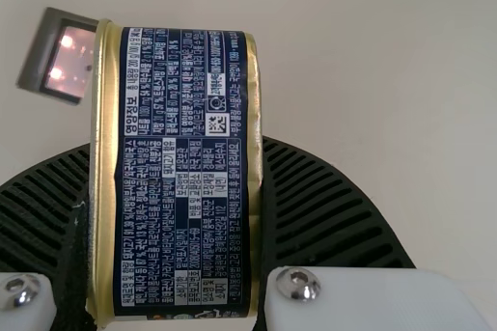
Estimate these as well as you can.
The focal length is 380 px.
For the can @ column 176, row 172, the width is 0.047 m.
The longest visible dimension of the can @ column 176, row 172 is 0.081 m.
From the viewpoint of this photo, the can @ column 176, row 172 is 0.104 m away.
